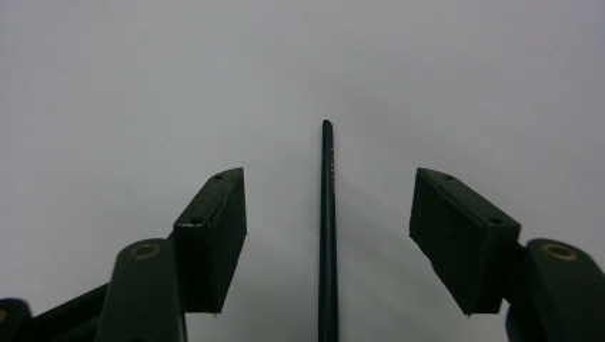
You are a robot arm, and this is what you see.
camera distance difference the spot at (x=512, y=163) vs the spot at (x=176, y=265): 9.1 centimeters
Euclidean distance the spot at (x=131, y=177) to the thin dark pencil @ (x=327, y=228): 9.3 centimeters
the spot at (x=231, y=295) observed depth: 12.7 centimeters
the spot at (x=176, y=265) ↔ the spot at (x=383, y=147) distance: 11.6 centimeters
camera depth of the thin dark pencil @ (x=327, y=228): 13.5 centimeters
